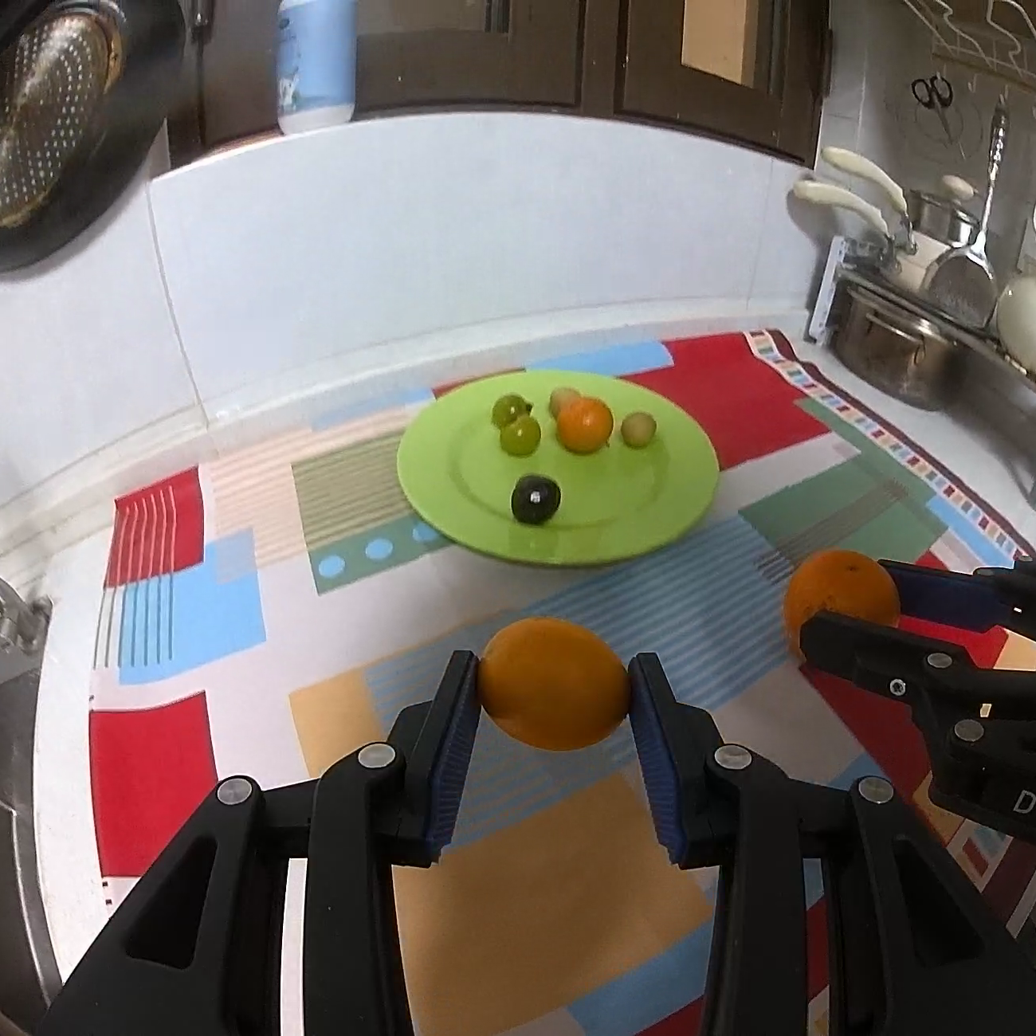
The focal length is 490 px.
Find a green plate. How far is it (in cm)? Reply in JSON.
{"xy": [628, 501], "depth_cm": 31.3}
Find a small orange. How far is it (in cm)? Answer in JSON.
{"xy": [552, 684], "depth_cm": 10.2}
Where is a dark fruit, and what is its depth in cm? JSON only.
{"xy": [535, 501], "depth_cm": 27.9}
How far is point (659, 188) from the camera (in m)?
0.364
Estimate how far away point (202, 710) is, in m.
0.195
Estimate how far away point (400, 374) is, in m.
0.367
